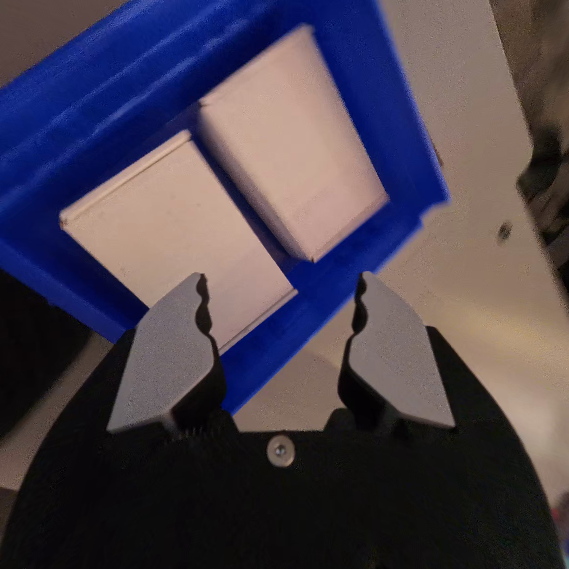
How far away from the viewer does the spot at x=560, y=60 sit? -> about 130.1 cm
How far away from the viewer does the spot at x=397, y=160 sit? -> about 21.4 cm
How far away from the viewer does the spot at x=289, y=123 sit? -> about 19.4 cm
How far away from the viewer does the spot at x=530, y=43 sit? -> about 120.7 cm
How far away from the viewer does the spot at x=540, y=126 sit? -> about 126.2 cm
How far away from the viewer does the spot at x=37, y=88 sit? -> about 11.4 cm
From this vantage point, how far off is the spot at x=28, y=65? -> about 17.6 cm
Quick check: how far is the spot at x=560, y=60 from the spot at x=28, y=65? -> about 229.4 cm
